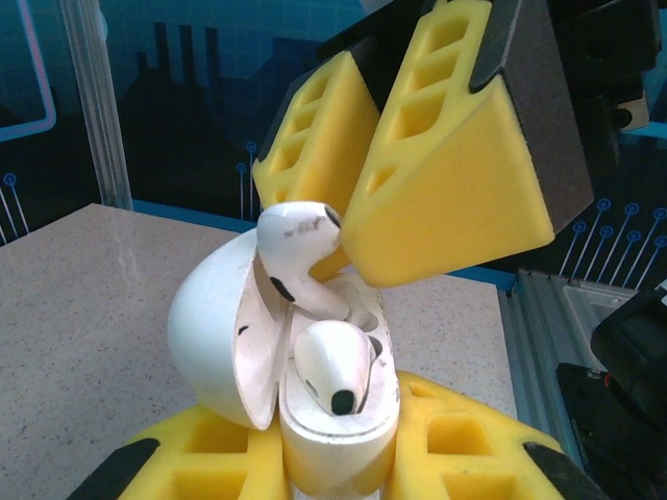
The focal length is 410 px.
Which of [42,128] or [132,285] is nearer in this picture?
[132,285]

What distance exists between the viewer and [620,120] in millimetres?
116

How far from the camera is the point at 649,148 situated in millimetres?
515

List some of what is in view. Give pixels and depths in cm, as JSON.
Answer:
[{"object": "open case", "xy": [214, 323], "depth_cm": 6.5}]

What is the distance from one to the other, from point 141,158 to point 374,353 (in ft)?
2.527

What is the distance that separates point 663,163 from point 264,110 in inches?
21.97

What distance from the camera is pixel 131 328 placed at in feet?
1.492

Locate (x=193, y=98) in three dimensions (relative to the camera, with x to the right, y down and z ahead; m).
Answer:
(-0.228, -0.245, 0.655)

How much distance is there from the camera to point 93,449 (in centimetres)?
32.8

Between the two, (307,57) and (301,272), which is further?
(307,57)

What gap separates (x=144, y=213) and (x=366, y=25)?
0.740m

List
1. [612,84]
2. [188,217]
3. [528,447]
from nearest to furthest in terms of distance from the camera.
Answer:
[528,447] < [612,84] < [188,217]

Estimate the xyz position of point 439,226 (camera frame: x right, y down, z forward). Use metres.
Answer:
(0.019, -0.004, 0.073)

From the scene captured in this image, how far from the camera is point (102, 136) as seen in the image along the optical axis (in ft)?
2.295

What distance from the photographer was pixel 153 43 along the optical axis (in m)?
0.629

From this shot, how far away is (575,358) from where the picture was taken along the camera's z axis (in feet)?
1.540

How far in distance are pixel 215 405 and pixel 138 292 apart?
504mm

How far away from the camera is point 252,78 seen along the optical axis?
61.7 cm
